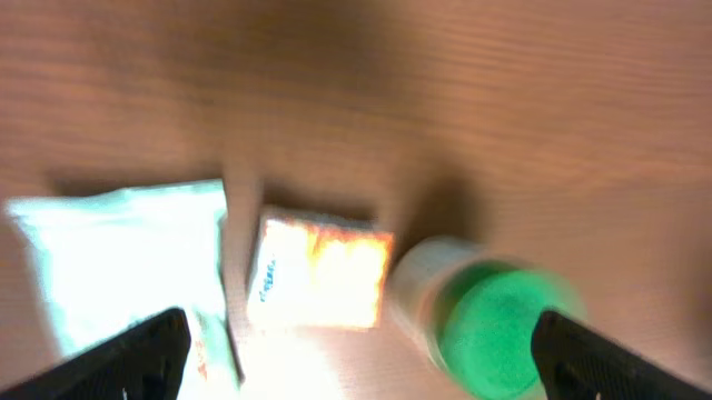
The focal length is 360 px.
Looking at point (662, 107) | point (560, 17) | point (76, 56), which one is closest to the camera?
point (76, 56)

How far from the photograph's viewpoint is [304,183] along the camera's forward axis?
0.215 metres

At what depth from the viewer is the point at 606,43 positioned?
268mm

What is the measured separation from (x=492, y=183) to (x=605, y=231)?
0.367ft

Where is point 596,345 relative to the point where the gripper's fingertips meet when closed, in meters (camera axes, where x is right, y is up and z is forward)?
(0.048, 0.005, -0.024)

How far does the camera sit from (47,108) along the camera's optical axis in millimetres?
178

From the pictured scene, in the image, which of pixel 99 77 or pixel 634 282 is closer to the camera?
pixel 99 77

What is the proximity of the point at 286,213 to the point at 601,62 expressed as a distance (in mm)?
256

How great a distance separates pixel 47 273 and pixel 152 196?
0.054 m

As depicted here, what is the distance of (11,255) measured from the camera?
0.178 m

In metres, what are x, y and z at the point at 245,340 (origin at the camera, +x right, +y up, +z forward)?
(-0.067, -0.082, 0.212)

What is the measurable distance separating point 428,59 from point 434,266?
131mm

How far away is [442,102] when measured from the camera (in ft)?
0.771

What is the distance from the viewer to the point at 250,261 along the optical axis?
0.210 m

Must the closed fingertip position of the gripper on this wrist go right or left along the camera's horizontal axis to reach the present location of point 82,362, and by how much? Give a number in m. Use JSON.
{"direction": "left", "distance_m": 0.051}

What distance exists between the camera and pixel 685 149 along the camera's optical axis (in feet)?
0.977

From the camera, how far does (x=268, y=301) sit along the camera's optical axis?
18.3 cm

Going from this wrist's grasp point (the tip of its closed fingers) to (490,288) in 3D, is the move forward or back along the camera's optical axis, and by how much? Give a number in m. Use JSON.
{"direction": "forward", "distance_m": 0.062}

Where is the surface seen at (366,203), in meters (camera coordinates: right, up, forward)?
(0.005, -0.002, 0.226)

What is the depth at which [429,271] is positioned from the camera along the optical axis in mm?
194

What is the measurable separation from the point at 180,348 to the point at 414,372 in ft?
0.614

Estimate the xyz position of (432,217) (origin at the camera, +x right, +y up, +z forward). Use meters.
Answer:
(0.048, -0.011, 0.239)

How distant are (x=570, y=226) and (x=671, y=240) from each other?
0.109 m

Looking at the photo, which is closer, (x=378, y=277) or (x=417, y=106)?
(x=378, y=277)

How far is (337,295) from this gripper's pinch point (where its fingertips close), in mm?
101

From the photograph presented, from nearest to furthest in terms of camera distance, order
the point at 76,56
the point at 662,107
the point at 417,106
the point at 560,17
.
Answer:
the point at 76,56, the point at 417,106, the point at 560,17, the point at 662,107
